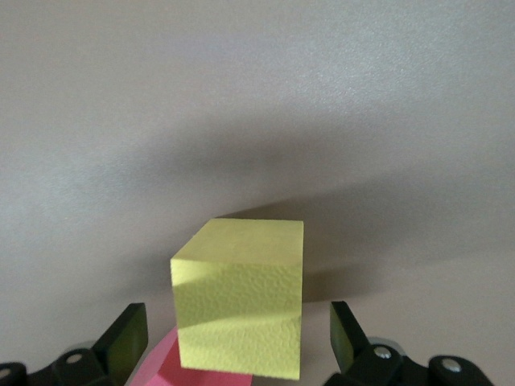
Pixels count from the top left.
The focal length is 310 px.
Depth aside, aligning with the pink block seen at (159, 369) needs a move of 4.4 centimetres left and 3.8 centimetres down.
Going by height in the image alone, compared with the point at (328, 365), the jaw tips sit higher.
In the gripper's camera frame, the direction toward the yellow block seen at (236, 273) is up.
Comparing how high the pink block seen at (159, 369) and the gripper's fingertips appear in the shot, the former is lower.
